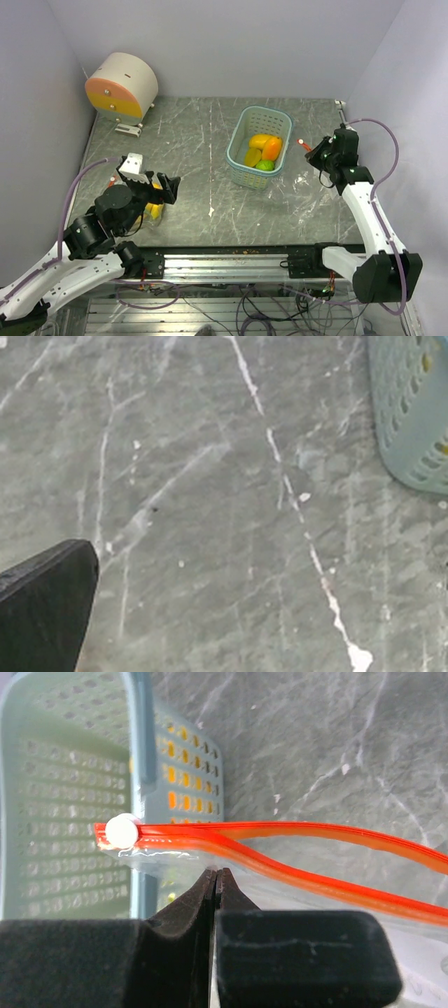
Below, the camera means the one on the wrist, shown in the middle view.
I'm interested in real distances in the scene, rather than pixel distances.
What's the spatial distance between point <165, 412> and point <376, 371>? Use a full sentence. Measured in 3D, the distance from point <165, 412> to point <376, 371> is 17.2cm.
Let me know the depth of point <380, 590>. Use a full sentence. The estimated depth of point <380, 590> from the camera is 44.8cm.
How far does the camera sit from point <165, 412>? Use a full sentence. The distance from the camera to point <165, 412> is 49.2cm.
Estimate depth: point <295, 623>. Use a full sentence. The photo places point <295, 623> at a depth of 43.0cm.
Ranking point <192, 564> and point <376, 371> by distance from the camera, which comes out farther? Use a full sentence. Of point <192, 564> and point <376, 371>, the one with the larger depth is point <376, 371>.
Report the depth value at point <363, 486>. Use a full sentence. The photo places point <363, 486> at a depth of 48.5cm.
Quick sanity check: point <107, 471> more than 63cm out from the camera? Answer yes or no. No
